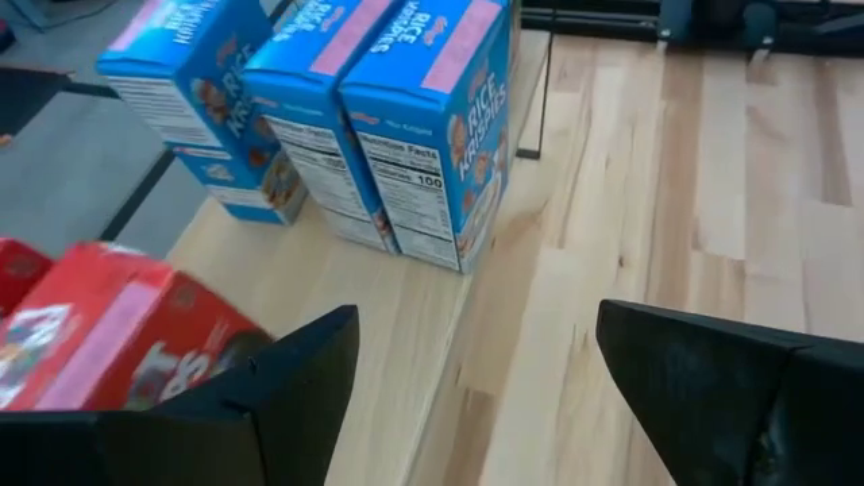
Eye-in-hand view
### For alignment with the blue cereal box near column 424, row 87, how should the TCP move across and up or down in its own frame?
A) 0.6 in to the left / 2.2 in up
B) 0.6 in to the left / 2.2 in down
A)

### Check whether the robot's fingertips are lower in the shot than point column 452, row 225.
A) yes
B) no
A)

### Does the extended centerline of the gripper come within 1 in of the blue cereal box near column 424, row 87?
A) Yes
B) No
B)

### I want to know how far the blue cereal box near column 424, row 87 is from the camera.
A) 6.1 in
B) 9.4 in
A)

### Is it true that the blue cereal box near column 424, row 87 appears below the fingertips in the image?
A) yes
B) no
B)

